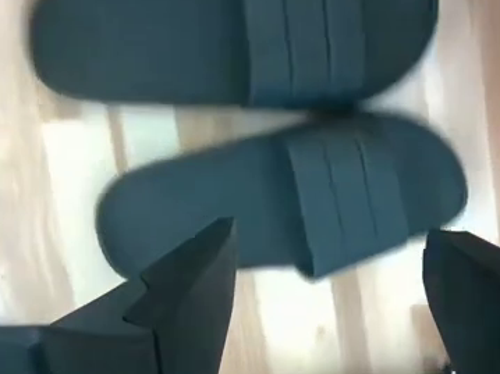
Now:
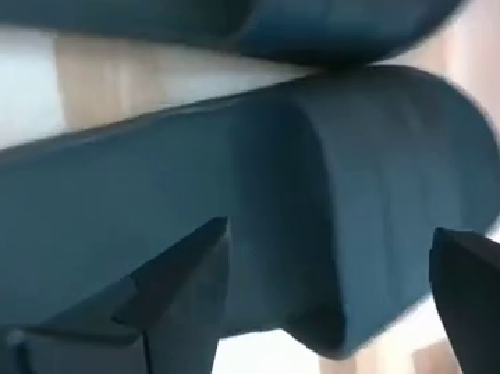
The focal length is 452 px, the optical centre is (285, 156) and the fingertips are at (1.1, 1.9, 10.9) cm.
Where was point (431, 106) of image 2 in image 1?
[386, 136]
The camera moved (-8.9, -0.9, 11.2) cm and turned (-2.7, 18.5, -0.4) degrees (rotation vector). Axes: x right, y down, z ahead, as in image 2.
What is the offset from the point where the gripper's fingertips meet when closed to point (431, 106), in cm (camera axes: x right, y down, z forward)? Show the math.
Same point in image 1: (386, 136)
Lens distortion: small
Corrected for the turn = (386, 136) rotated by (2.7, -18.5, 0.4) degrees = (239, 115)
Parallax in x = 239 - 431 = -192 px
Pixels from centre = 239 - 285 = -46 px
Depth = (focal length * move right - pixels from centre * move ahead) / parallax = (452 * (-8.9) - (-46) * 11.2) / (-192) = (-4022.8 - (-515.2)) / (-192) = -3507.6 / (-192) = 18.3 cm
Right of the camera = (x - centre x) * depth / focal length = (431 - 285) * 18.3 / 452 = 5.9 cm
Down from the camera = (y - centre y) * depth / focal length = (106 - 156) * 18.3 / 452 = -2.0 cm
From the fingertips = (right, down, depth) - fingertips = (5.9, -2.0, 18.3) - (1.1, 1.9, 10.9) = (4.8, -3.9, 7.4) cm
If I closed now, would that point be between the fingertips? no
